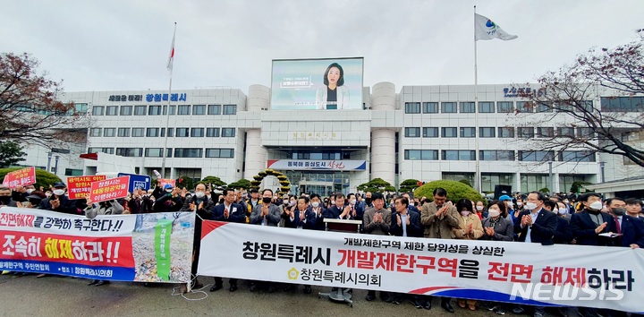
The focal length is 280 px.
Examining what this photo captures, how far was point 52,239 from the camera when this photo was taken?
5.06 m

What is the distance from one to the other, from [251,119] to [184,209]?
35.2 meters

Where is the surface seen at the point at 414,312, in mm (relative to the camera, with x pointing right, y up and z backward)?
(1407, -2346, -4219)

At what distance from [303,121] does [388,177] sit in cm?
1372

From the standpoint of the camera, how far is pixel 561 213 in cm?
669

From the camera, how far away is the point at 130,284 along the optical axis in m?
5.07

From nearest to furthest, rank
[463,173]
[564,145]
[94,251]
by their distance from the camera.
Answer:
1. [94,251]
2. [564,145]
3. [463,173]

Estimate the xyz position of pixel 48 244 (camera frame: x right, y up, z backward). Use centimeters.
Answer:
(-497, -157, -505)

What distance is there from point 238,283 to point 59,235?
3.35 metres

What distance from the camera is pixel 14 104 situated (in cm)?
1448

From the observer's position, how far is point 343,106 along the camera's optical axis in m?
37.3

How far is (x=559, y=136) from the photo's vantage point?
12.7 metres

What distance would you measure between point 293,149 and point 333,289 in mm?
35513

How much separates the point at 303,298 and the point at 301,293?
224mm

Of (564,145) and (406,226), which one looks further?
(564,145)

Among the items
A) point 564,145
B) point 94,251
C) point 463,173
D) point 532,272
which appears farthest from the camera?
point 463,173

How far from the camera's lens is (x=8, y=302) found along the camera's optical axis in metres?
4.21

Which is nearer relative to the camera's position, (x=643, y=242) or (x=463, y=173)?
(x=643, y=242)

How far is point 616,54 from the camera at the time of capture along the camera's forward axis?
11219 millimetres

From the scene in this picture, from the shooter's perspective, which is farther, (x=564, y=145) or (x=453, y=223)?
(x=564, y=145)

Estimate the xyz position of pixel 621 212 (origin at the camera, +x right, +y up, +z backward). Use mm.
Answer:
(4919, -890, -4562)

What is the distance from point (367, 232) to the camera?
504 cm

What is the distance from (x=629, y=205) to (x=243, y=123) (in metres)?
38.9
